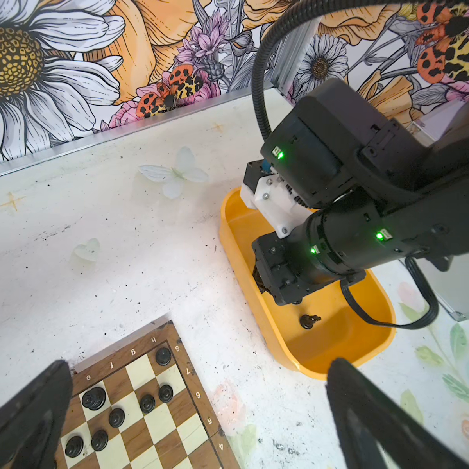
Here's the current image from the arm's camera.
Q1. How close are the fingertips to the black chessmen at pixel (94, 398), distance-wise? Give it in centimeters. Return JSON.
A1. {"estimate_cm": 24.3}

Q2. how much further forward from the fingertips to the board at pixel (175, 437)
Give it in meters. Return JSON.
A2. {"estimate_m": 0.092}

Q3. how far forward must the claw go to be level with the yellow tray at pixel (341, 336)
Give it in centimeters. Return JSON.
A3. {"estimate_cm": 19.6}

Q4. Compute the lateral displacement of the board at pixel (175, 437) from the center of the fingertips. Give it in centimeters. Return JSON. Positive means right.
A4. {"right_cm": -2.5}

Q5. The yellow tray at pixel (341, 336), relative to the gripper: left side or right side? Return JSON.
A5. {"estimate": "right"}

